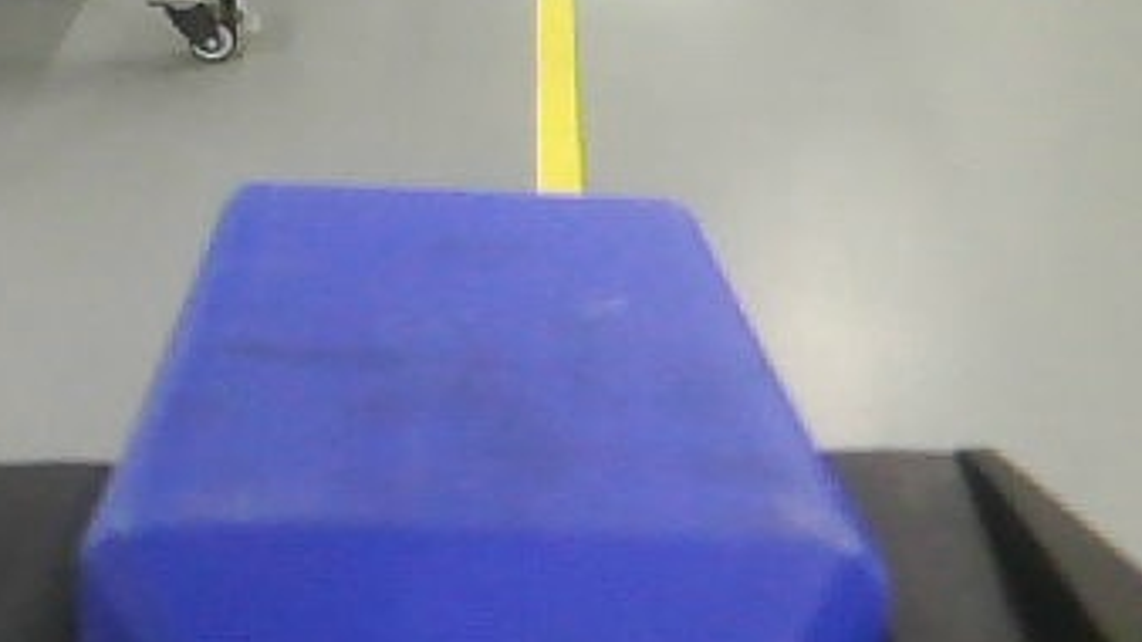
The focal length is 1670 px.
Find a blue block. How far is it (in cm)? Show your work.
Location: (478, 559)
Edges: (82, 584), (883, 584)
Size in the image = 883 - 82 = 801 px
True size ~ 4.0 cm
Depth = focal length * true size / size in the image = 1670 * 4.0 / 801 = 8.3 cm
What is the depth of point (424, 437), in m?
0.091
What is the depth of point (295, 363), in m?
0.098
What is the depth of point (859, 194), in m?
1.969
